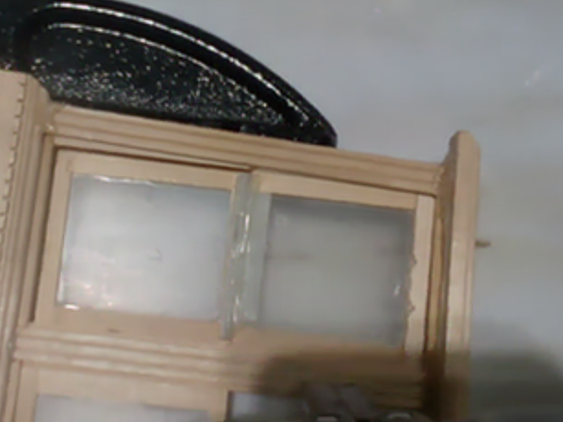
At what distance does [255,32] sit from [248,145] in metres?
0.054

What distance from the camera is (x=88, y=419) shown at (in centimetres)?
23.2

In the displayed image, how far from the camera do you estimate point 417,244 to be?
0.802 ft

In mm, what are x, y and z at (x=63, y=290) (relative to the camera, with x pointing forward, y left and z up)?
(236, 63, -23)

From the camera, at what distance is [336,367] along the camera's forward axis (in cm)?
23.3

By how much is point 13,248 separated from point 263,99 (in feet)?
0.287

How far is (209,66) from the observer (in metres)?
0.255

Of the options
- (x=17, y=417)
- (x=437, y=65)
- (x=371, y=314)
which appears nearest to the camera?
(x=17, y=417)

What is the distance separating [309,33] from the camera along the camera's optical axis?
27.9cm

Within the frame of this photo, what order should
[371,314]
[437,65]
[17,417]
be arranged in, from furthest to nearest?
[437,65] → [371,314] → [17,417]

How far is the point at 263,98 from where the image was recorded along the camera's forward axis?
0.837 feet

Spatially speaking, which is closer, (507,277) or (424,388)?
(424,388)

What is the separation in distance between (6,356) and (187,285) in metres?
0.056

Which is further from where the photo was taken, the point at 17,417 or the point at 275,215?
the point at 275,215

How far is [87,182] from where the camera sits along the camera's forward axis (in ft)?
0.792

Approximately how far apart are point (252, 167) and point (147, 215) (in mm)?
35

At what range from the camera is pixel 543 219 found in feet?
0.932

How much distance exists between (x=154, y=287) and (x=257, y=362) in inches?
1.51

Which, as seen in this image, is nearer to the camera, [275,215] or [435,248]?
[435,248]

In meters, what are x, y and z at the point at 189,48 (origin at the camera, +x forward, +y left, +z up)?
(0.254, 0.028, 0.050)

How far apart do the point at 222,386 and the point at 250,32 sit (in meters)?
0.118

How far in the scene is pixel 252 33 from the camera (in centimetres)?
27.6

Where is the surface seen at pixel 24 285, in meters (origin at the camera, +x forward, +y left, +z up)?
(0.227, 0.072, -0.021)
